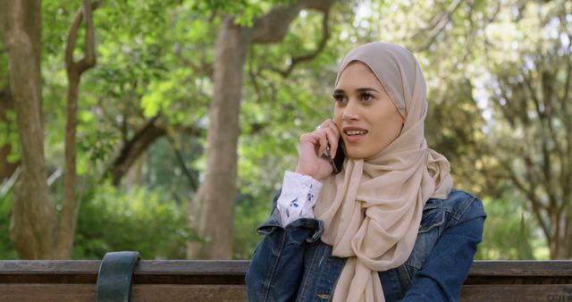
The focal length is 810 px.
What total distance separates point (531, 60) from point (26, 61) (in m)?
10.5

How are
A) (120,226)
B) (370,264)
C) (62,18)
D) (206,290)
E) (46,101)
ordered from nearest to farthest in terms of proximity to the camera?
1. (370,264)
2. (206,290)
3. (62,18)
4. (120,226)
5. (46,101)

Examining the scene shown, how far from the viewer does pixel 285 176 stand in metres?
2.39

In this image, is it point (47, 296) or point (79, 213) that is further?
point (79, 213)

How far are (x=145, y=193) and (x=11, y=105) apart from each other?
228 inches

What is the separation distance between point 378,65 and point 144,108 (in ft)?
39.1

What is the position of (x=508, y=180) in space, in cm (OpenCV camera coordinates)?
(495, 66, 1803)

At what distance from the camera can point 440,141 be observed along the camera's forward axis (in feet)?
53.1

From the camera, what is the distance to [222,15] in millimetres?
10797

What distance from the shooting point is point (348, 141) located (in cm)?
238

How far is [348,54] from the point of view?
2404 mm

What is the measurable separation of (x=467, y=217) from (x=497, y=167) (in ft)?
47.5

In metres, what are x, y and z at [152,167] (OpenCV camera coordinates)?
(-5.71, 0.71, 34.72)

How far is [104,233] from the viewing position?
7668 mm

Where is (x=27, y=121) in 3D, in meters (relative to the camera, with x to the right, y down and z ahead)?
(-1.38, -0.16, 4.34)

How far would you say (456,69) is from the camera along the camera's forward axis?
1232cm

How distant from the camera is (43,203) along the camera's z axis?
4410mm

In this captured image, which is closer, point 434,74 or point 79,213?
point 79,213

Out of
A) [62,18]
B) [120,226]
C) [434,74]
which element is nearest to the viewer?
[62,18]

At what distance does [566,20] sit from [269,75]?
15.9 feet

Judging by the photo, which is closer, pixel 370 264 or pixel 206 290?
pixel 370 264

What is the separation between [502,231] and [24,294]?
13219 mm

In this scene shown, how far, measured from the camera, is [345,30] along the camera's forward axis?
1333cm
